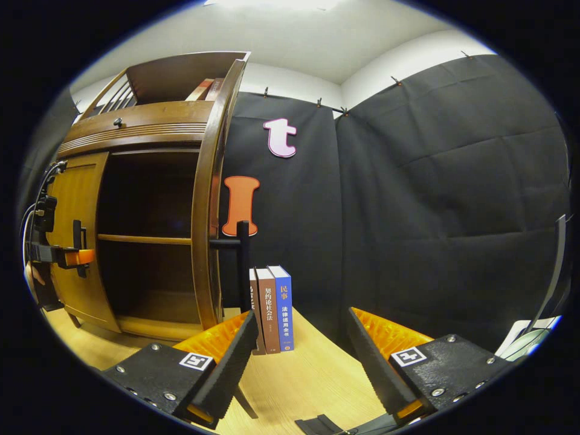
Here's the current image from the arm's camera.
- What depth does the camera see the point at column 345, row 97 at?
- approximately 175.2 cm
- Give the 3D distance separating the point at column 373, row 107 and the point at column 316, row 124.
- approximately 37.0 cm
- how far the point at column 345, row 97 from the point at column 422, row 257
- approximately 209.1 cm
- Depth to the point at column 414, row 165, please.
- approximately 64.3 cm
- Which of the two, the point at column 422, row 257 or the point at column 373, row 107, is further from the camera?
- the point at column 373, row 107
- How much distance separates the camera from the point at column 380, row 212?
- approximately 78.6 cm
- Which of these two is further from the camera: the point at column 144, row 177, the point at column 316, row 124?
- the point at column 316, row 124
